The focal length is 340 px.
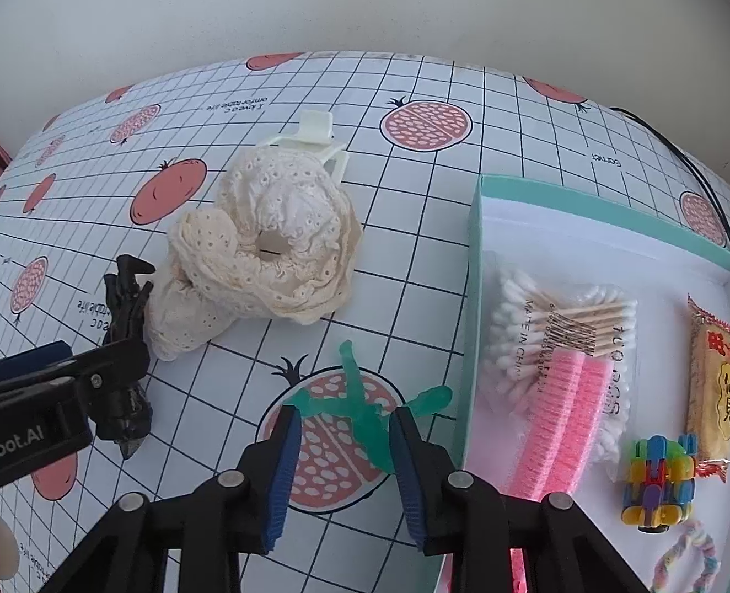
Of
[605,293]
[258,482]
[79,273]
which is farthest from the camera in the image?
[79,273]

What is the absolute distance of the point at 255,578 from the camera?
10.8cm

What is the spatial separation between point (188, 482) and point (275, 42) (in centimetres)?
49.1

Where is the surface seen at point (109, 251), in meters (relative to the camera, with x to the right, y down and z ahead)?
(-0.190, -0.038, 0.201)

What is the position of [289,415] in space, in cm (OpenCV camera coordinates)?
(-2.4, 3.8, 10.2)

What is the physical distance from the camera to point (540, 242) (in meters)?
0.163

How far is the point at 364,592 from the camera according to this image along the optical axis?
0.104 metres

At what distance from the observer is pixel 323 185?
0.142 meters

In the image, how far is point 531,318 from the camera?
0.384ft

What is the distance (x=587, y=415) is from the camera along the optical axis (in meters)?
0.085

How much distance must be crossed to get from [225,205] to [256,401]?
0.096 m

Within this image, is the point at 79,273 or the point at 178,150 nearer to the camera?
the point at 79,273

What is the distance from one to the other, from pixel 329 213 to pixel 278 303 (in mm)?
46

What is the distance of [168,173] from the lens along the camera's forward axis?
0.229 meters

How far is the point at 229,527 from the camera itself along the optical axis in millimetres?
57

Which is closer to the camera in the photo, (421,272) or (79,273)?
(421,272)

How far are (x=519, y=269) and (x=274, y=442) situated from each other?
4.38 inches
